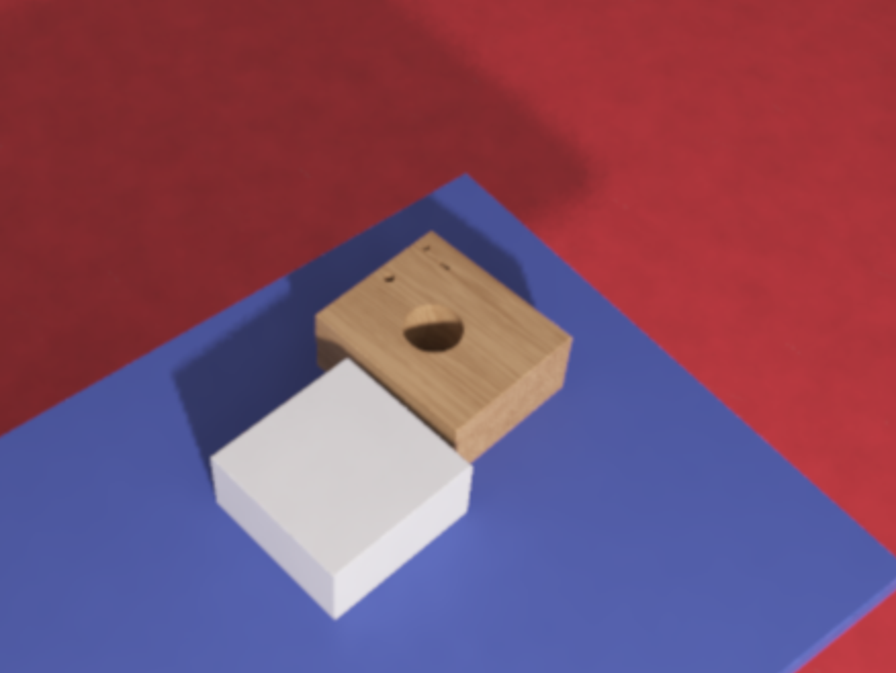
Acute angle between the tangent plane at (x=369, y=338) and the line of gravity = 90 deg
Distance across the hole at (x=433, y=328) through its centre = 0.051 m
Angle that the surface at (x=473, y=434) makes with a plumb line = 0 deg
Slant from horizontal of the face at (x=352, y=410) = 0 deg
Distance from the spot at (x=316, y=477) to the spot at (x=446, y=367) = 0.147 m
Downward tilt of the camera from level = 52 deg
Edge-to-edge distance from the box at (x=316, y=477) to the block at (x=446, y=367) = 0.011 m
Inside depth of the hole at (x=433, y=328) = 0.059 m
